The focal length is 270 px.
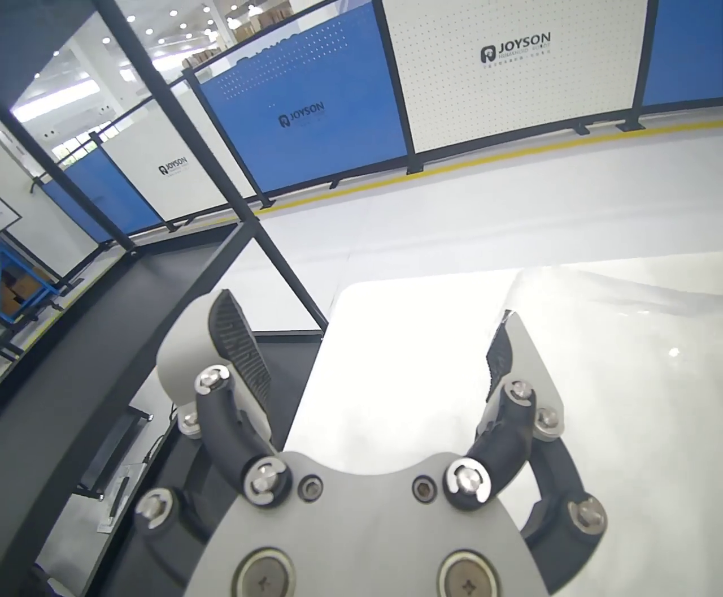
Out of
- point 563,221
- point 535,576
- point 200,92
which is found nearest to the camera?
point 535,576

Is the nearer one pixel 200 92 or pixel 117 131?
pixel 200 92

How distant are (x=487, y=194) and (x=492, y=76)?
0.789m

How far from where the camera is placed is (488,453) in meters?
0.067

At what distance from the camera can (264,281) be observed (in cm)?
175.3

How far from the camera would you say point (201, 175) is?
8.279ft

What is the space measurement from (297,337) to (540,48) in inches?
85.40

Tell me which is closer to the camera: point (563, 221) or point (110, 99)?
point (563, 221)

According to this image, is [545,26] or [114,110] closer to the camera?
[545,26]

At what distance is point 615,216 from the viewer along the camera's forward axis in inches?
48.09

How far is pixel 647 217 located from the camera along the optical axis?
3.796ft

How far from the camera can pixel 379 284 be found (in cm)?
41.0

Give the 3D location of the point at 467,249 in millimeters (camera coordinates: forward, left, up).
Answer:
(1383, -503, 252)

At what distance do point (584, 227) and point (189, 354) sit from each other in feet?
5.318

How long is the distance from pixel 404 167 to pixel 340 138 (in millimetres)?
563

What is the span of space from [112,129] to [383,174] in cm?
266.2

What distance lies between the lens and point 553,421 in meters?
0.080

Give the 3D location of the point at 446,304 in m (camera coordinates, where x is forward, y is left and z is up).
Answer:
(0.347, -0.099, -0.007)

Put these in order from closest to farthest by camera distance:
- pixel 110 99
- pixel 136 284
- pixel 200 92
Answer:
pixel 136 284
pixel 200 92
pixel 110 99

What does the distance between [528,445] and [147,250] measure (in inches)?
29.94

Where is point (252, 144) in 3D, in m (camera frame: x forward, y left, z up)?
(2.267, 1.008, 1.328)

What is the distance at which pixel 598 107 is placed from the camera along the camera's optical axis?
164.7cm

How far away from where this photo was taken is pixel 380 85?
1807 mm
